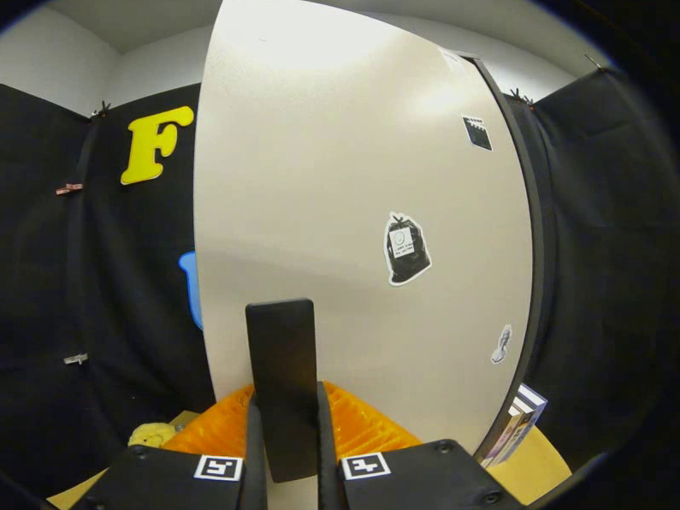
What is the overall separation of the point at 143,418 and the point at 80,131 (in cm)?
132.5

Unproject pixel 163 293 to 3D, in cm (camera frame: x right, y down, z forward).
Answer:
(-51.0, 12.6, 69.6)

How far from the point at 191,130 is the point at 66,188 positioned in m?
0.52

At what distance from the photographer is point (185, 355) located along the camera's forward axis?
69.2 cm

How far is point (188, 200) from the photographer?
0.72 metres

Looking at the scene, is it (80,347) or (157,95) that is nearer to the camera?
(80,347)

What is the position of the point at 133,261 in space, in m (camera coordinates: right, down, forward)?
(-0.621, 0.016, 0.687)

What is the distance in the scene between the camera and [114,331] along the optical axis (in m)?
0.66

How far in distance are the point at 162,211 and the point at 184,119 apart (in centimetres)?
38.1

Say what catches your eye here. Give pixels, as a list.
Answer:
- handle (281, 388)
- table (539, 465)
- cabinet door (339, 203)

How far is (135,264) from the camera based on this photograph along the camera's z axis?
687 millimetres

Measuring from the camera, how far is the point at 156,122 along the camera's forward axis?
71.7 centimetres

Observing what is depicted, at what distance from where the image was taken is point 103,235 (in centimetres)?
67.0

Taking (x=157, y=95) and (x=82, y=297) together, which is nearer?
(x=82, y=297)

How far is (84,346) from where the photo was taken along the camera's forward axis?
23.53 inches

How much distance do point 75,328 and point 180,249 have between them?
1.695ft

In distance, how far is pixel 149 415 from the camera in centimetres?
66.5
